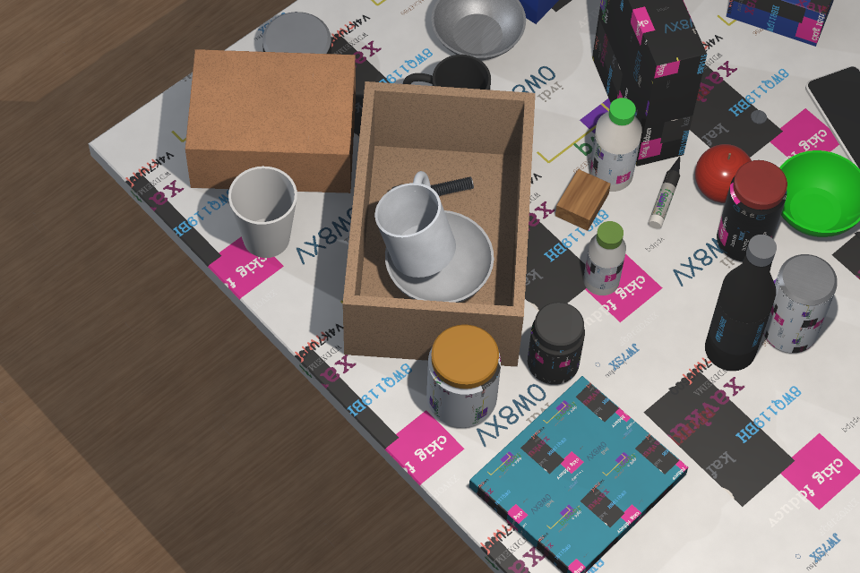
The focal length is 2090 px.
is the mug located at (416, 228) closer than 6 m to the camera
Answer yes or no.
yes
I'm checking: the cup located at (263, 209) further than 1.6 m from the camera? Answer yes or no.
yes
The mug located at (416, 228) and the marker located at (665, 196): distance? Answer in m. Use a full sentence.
The distance separating the mug located at (416, 228) and the marker located at (665, 196) is roughly 0.31 m.
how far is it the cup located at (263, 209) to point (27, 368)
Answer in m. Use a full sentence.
In the real scene, the cup located at (263, 209) and point (27, 368) are separated by 0.98 m, point to point.
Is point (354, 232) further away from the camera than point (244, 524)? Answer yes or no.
no
